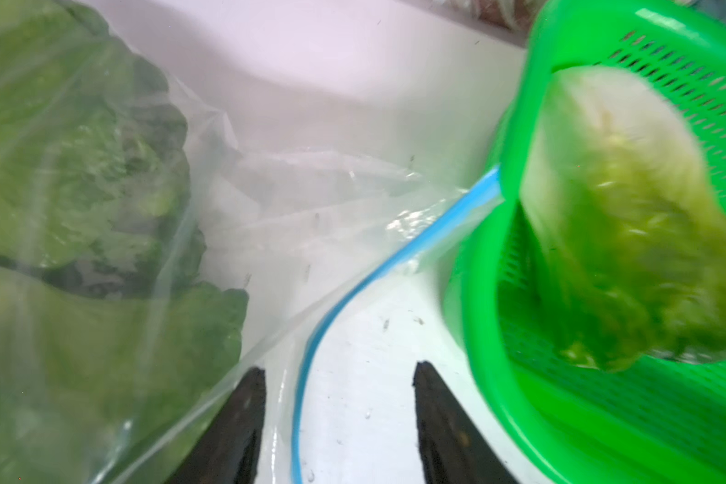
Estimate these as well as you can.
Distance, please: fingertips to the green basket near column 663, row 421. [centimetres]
Looks like 28.0 cm.
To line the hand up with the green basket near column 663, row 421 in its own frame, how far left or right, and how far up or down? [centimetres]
Move the gripper 23.3 cm right and 14.1 cm down.
